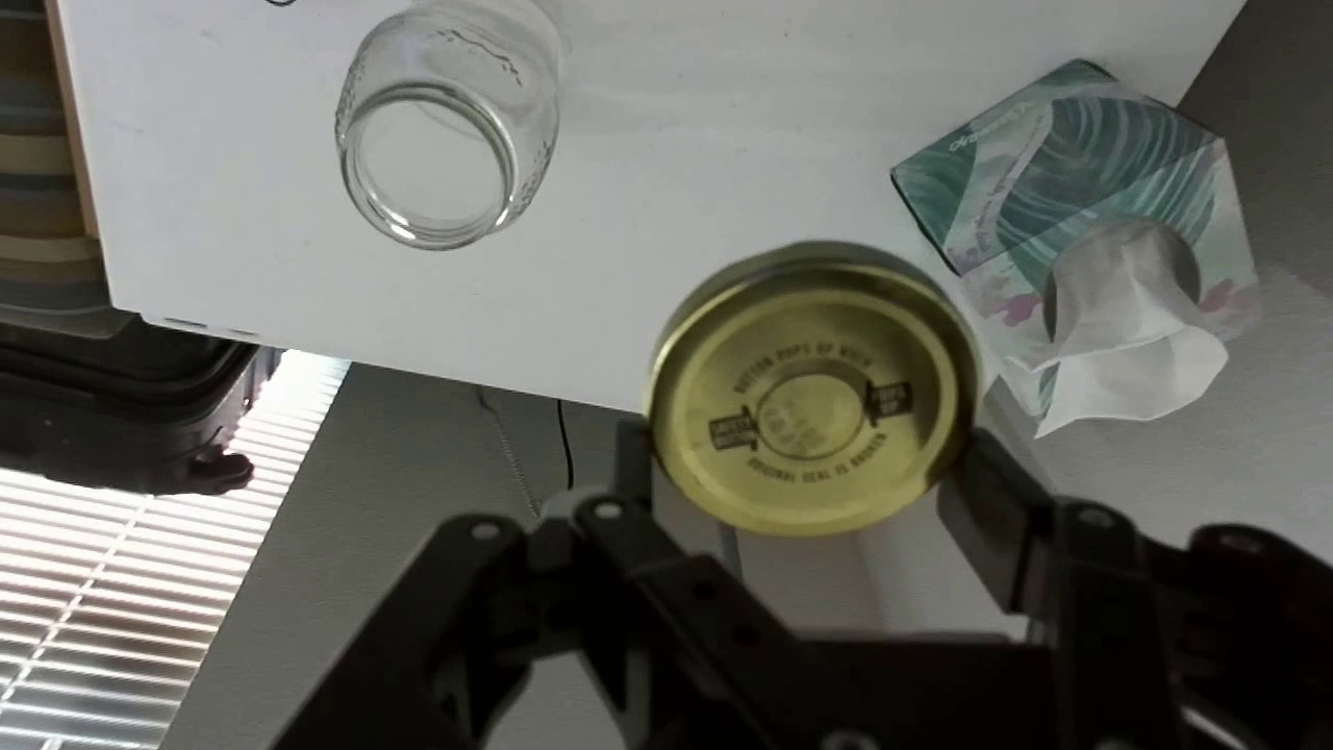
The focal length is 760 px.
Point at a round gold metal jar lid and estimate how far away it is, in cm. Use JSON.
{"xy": [812, 397], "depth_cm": 15.1}
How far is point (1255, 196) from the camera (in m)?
0.56
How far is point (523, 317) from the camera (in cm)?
51.5
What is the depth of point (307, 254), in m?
0.48
